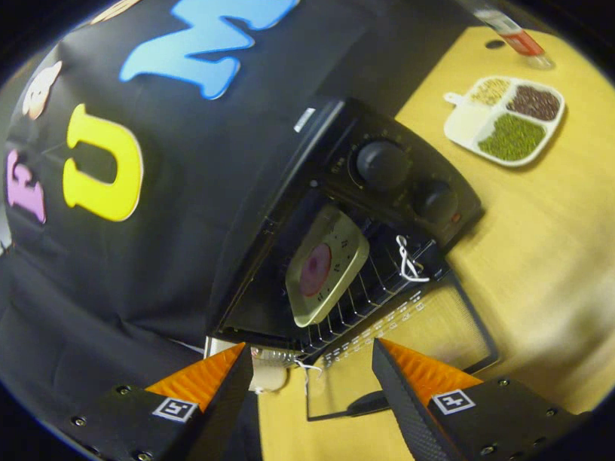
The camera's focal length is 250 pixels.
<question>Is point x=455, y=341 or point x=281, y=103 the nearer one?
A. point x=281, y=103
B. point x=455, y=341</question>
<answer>B. point x=455, y=341</answer>
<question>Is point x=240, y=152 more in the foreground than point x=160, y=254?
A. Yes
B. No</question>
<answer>A. Yes</answer>
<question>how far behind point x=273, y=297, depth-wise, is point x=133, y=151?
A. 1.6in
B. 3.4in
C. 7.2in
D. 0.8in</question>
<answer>C. 7.2in</answer>
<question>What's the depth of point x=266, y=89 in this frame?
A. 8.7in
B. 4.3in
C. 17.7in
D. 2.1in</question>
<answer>C. 17.7in</answer>
